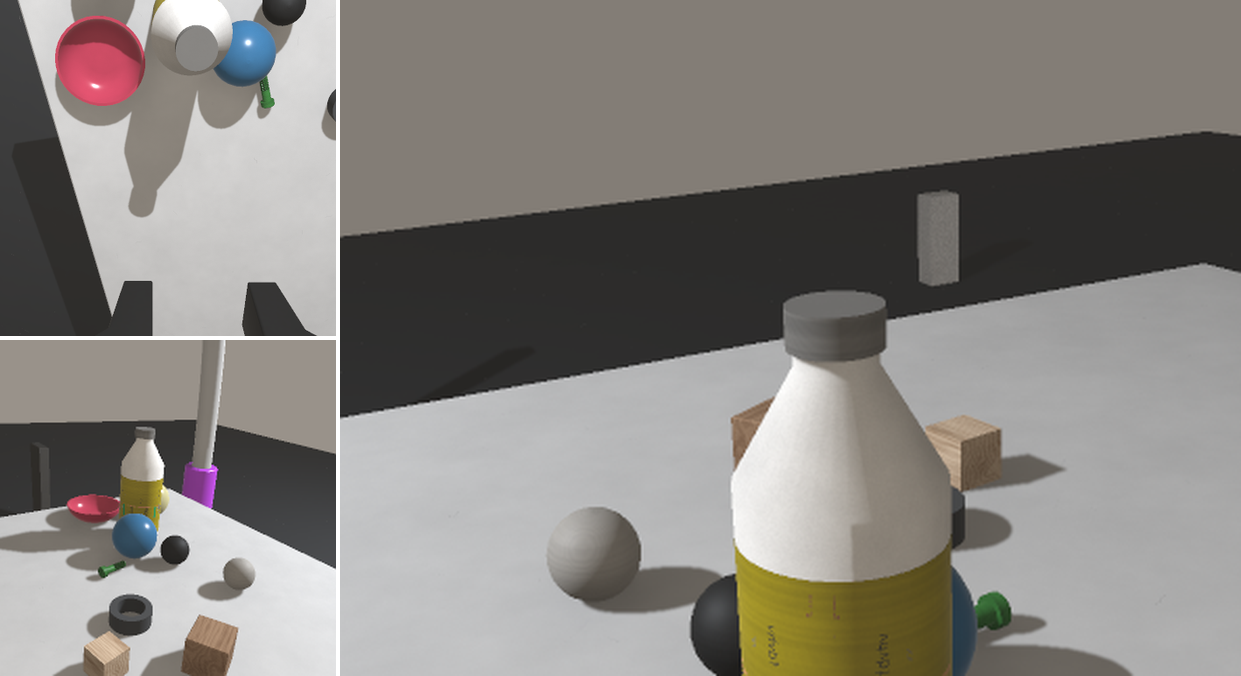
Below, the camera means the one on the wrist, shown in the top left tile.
Question: Can you tell if the bottle near 193,36 is closer to the camera than pixel 298,275?
Answer: yes

Question: Let me know the depth of the ball near 248,55. Use inches. A rough figure will do. Just the number.
Answer: 17

Question: Next, the distance between the bowl near 100,60 and the ball near 248,55. Use inches. A rough figure will do. Just the number.
Answer: 6

Question: Identify whichever of pixel 12,34 and pixel 172,137 lies farther from the camera.
Answer: pixel 12,34

Question: In this image, which is closer: pixel 37,332 or the bowl near 100,60?
Answer: bowl near 100,60

